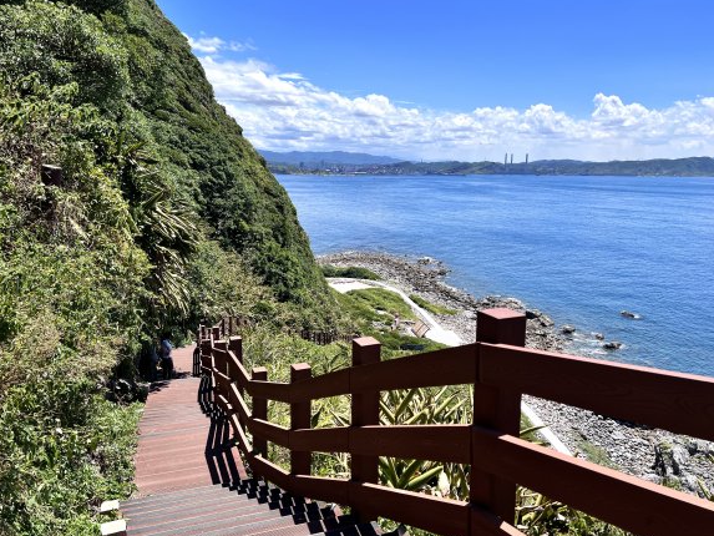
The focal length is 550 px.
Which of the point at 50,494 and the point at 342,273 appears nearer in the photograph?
the point at 50,494

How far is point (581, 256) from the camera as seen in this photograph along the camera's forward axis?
73318 millimetres

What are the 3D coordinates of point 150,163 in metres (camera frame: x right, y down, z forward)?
(-4.79, -2.41, 12.57)

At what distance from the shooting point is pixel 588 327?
4407 cm

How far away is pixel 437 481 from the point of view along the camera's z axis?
383 cm

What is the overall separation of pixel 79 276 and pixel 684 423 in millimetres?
6409

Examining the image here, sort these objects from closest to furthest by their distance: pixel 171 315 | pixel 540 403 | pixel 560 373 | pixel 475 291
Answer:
pixel 560 373 → pixel 171 315 → pixel 540 403 → pixel 475 291

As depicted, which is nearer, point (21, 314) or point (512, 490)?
point (512, 490)

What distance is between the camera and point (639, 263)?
6751 cm

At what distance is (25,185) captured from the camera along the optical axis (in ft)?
23.4

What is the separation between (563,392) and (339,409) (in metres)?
5.67

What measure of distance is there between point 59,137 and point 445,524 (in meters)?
8.13

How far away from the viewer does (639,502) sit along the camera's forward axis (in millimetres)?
1523

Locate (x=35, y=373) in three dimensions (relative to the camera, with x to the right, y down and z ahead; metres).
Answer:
(-2.80, 0.92, 4.73)

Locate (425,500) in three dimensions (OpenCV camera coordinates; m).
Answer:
(0.32, 1.08, 2.55)

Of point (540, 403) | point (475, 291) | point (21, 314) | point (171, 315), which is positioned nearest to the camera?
point (21, 314)

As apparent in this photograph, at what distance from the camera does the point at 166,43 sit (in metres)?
34.4

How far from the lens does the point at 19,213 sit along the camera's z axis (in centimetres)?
662

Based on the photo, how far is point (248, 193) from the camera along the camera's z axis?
29877 millimetres

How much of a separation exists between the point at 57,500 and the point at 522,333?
4553 mm

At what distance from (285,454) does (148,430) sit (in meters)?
2.93

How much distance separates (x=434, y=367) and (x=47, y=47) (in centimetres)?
1118
